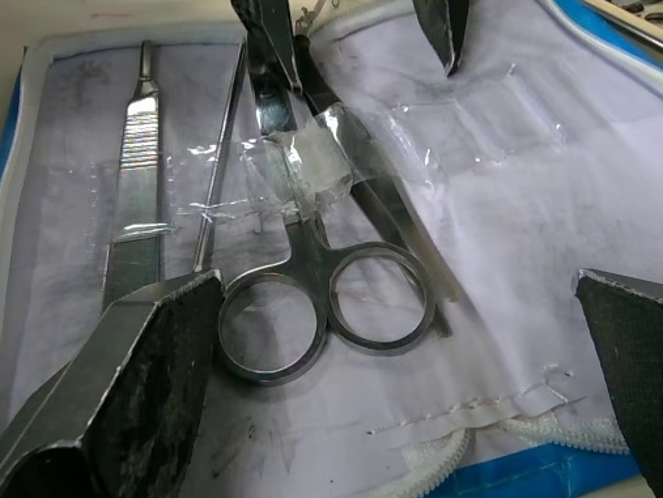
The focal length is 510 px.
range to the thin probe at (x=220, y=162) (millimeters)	125
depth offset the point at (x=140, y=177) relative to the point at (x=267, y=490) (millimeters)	45
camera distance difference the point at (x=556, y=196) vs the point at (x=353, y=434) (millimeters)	32
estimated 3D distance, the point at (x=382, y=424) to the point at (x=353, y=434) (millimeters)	5
